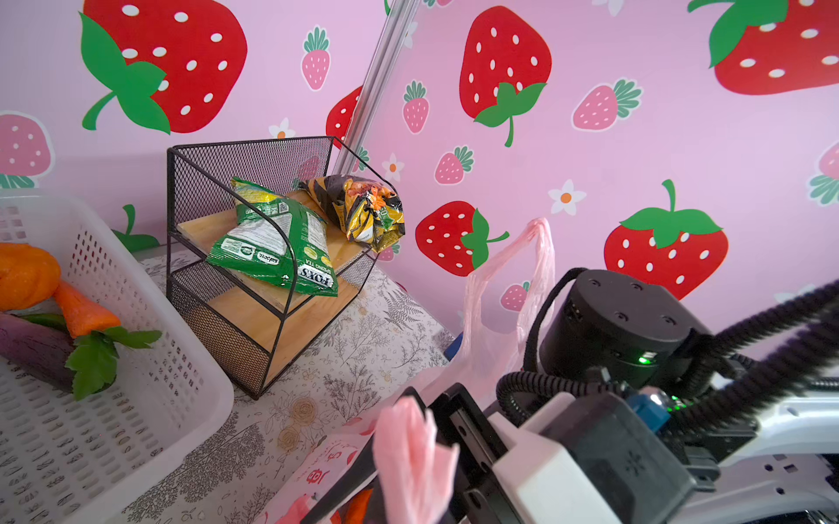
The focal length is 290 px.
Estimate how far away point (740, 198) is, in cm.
46.0
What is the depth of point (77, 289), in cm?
35.8
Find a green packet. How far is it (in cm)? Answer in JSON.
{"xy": [251, 252], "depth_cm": 30.3}
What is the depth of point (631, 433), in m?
0.086
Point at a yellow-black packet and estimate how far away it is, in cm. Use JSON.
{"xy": [362, 206], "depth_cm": 38.1}
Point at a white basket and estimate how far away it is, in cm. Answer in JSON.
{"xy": [85, 453], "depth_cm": 28.4}
